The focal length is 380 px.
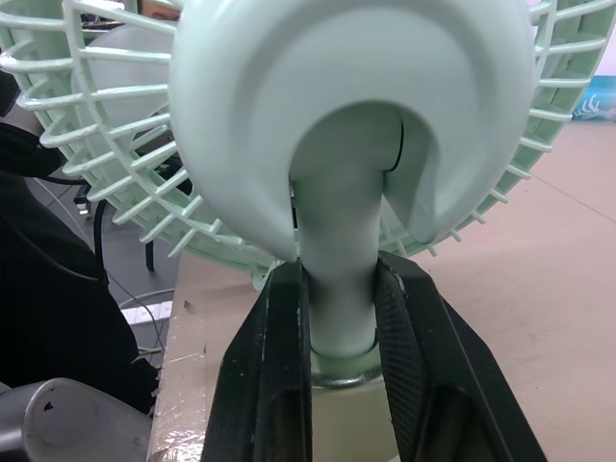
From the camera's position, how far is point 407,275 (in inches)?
2.95

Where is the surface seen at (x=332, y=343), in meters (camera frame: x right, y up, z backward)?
(0.006, -0.029, -0.098)

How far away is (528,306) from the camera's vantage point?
0.854 ft

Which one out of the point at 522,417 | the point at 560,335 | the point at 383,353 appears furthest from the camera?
the point at 560,335

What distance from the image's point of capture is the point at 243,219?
0.06 m

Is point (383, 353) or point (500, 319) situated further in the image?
point (500, 319)

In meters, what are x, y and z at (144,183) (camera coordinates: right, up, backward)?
(-0.038, 0.011, -0.087)

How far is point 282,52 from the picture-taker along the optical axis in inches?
2.15

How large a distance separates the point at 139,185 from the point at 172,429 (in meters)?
0.17

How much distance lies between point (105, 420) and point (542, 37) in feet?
1.49

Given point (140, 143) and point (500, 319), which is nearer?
point (140, 143)

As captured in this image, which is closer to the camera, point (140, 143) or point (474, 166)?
point (474, 166)

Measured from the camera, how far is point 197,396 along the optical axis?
22.3 cm

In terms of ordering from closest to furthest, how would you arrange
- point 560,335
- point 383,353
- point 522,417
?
1. point 522,417
2. point 383,353
3. point 560,335

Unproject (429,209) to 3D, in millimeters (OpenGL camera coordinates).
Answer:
(20, 4, -64)

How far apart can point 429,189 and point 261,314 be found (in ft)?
0.12

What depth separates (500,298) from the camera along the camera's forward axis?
268mm

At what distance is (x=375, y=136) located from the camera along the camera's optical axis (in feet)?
0.20

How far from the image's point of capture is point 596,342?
0.759 ft

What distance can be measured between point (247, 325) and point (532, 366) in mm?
217

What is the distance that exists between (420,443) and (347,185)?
46 mm

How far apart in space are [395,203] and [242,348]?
3.9 centimetres

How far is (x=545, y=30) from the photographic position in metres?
0.08
